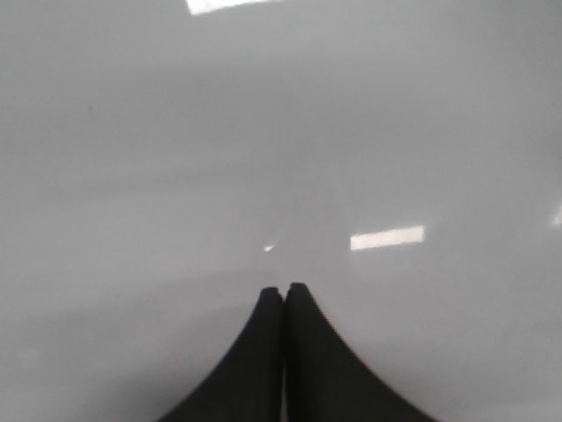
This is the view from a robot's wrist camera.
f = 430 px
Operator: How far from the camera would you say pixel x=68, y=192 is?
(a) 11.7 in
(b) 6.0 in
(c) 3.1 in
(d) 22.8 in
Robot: (b)
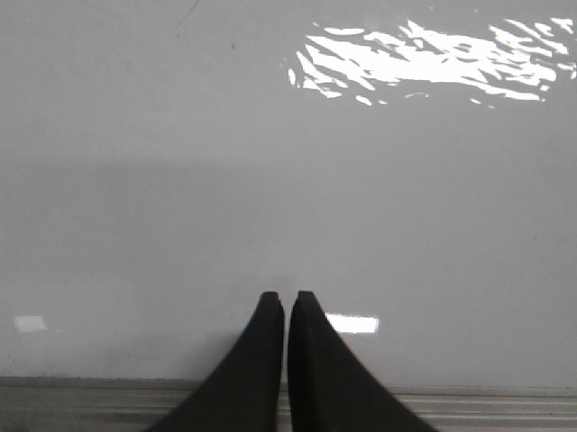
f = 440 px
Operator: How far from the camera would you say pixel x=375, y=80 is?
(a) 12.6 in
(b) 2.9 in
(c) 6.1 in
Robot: (c)
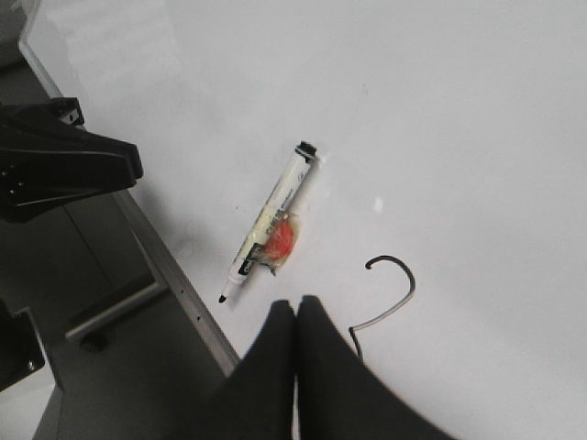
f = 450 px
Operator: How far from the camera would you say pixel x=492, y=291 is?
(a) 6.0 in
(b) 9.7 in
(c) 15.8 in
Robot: (b)
